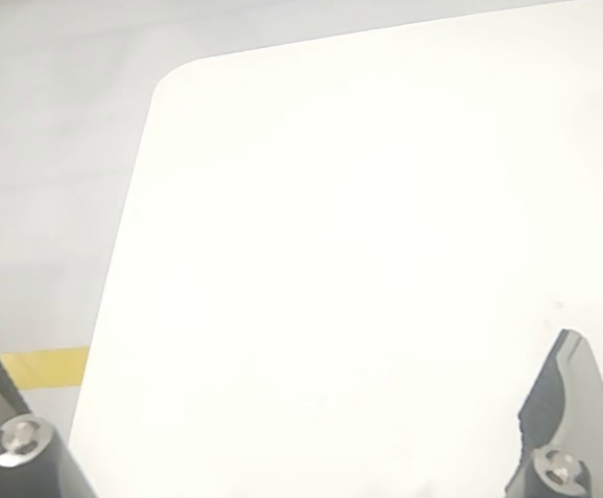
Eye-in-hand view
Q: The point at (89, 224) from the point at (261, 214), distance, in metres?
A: 1.318 m
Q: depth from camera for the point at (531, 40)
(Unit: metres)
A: 0.491 m
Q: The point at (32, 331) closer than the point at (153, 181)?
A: no
